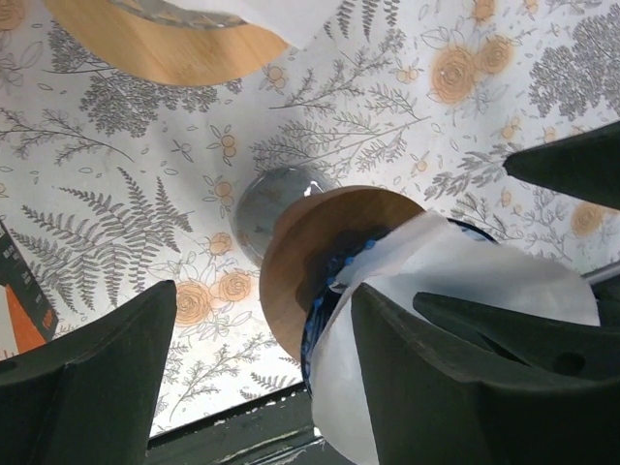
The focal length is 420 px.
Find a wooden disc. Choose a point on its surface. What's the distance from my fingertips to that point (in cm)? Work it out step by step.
Where the fingertips would meet: pixel (264, 289), depth: about 14.9 cm
Wooden disc: pixel (172, 55), depth: about 15.9 cm
Ahead = object depth - fingertip depth = 15.9 - 14.9 = 1.0 cm
Right of the fingertips: about -3.5 cm
Down from the fingertips: about -8.8 cm
Distance = sqrt(ahead^2 + right^2 + down^2) = sqrt(1.0^2 + (-3.5)^2 + (-8.8)^2) = 9.5 cm
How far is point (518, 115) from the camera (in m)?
0.369
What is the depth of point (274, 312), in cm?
20.8
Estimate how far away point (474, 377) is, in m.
0.068
